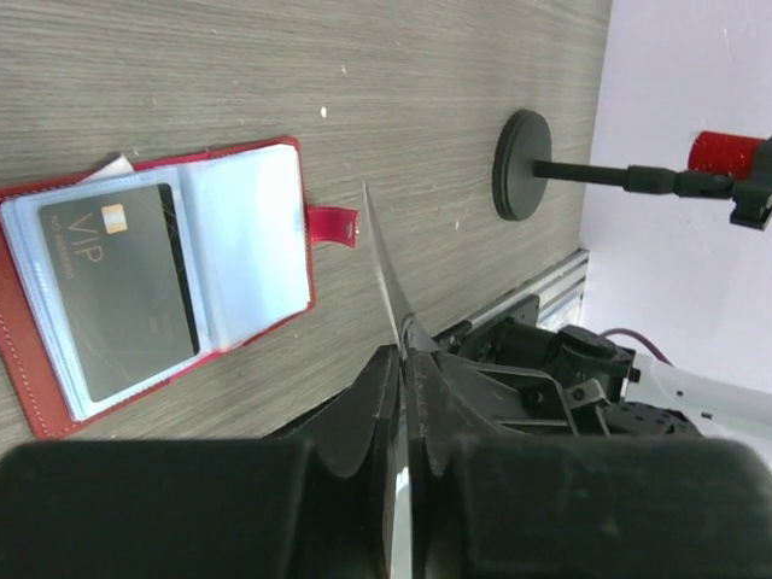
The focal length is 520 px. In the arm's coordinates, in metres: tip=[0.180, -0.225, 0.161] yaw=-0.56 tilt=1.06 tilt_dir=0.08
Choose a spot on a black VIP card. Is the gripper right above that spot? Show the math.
Black VIP card: pixel (109, 232)
Spot straight below the gripper: (137, 276)
Gap right in the image ~ -0.008 m
Gap up in the image ~ 0.021 m
Image right, in the arm's axes = (cos(yaw), sin(yaw)) = (cos(-0.56), sin(-0.56)) = (0.847, -0.531)
Image up, in the arm's axes = (-sin(yaw), cos(yaw)) = (0.531, 0.847)
Move = gap right * image right + gap up * image up = -0.008 * (0.847, -0.531) + 0.021 * (0.531, 0.847) = (0.004, 0.022) m
New position = tip + move = (0.180, -0.225) + (0.004, 0.022) = (0.184, -0.203) m
Length of the move = sqrt(0.004**2 + 0.022**2) = 0.022 m
Lined up (within 0.02 m)? 0.022 >= 0.02, so no
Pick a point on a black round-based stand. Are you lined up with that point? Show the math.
Black round-based stand: pixel (524, 144)
Spot straight below the gripper: (137, 276)
Gap right in the image ~ 0.377 m
Gap up in the image ~ 0.042 m
Image right, in the arm's axes = (cos(yaw), sin(yaw)) = (cos(-0.56), sin(-0.56)) = (0.847, -0.531)
Image up, in the arm's axes = (-sin(yaw), cos(yaw)) = (0.531, 0.847)
Move = gap right * image right + gap up * image up = 0.377 * (0.847, -0.531) + 0.042 * (0.531, 0.847) = (0.342, -0.165) m
New position = tip + move = (0.180, -0.225) + (0.342, -0.165) = (0.522, -0.390) m
Length of the move = sqrt(0.342**2 + (-0.165)**2) = 0.380 m
Lined up (within 0.02 m)? 0.380 >= 0.02, so no
